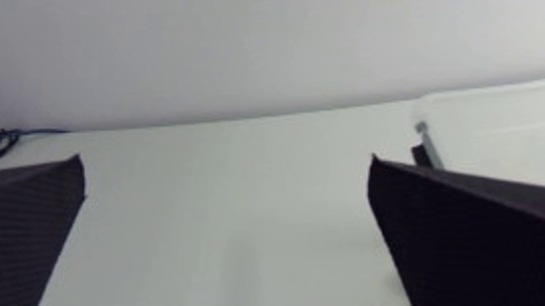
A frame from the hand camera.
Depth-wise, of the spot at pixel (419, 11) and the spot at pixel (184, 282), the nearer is the spot at pixel (184, 282).
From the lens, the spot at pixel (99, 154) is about 669 millimetres away.
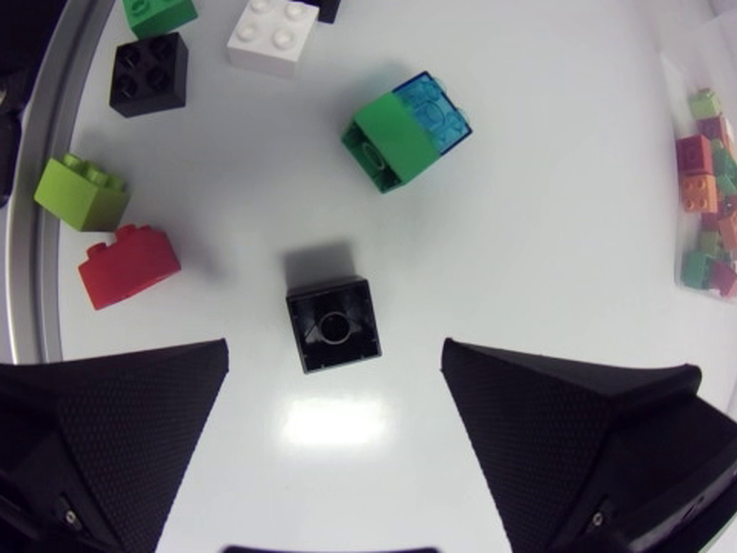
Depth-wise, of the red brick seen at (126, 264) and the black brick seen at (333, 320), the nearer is the red brick.
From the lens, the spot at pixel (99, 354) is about 132 millimetres away.
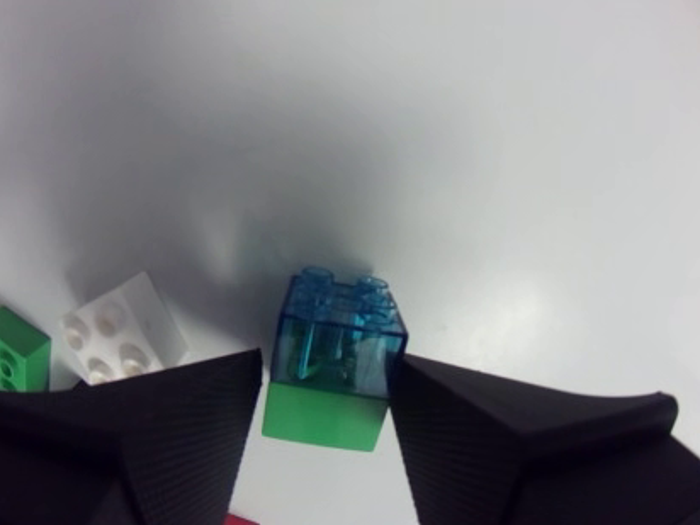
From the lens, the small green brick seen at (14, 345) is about 104 millimetres away.
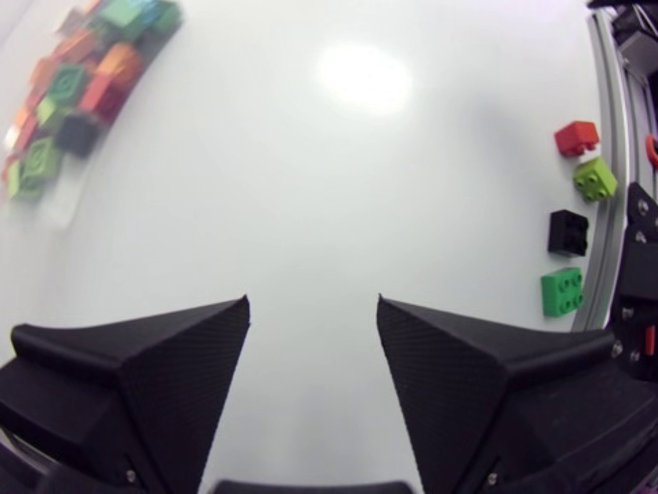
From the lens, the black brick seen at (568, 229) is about 185 millimetres away.
